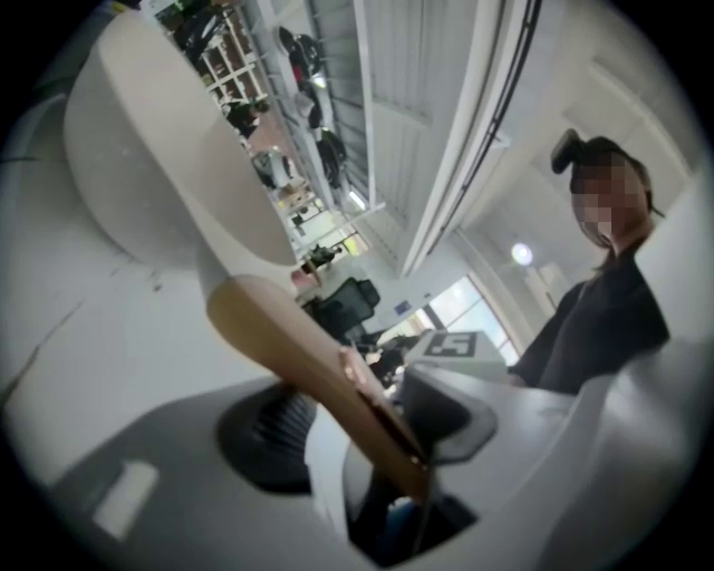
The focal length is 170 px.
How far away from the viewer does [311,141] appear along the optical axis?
76.2 cm

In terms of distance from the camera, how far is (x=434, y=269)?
4762 mm

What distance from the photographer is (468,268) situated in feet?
15.46

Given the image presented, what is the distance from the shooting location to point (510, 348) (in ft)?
13.21

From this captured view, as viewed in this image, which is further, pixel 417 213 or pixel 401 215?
pixel 401 215

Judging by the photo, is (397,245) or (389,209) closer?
(389,209)

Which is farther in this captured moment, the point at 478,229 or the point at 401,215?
the point at 478,229

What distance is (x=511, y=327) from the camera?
4.01m

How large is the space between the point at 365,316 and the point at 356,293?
0.27 metres

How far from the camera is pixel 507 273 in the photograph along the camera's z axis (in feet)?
13.32

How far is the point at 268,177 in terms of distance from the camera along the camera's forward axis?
960mm

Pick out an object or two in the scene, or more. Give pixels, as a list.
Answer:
- handle (301,357)

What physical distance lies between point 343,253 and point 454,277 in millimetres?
3460

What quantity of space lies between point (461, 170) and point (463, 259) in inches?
159.87

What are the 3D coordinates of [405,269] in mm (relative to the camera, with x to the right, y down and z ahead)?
(1193, -422, 4147)

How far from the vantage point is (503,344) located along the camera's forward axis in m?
4.10

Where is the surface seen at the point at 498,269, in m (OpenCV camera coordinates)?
(4.165, -0.497, 4.147)

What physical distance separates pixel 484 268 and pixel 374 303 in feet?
14.41
